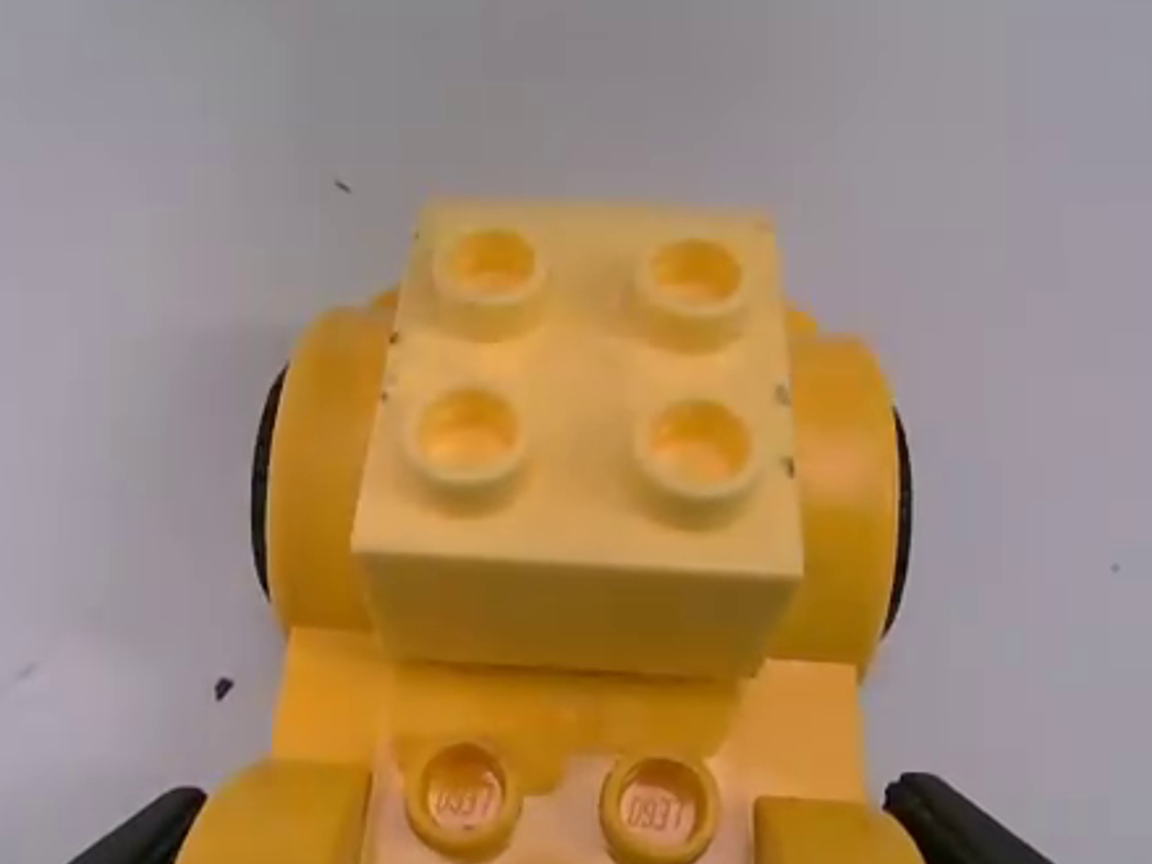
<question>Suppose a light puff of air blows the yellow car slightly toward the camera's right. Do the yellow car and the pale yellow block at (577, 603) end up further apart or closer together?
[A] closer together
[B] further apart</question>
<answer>B</answer>
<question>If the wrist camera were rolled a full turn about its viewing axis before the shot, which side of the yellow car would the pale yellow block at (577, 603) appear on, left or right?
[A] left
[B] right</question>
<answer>A</answer>
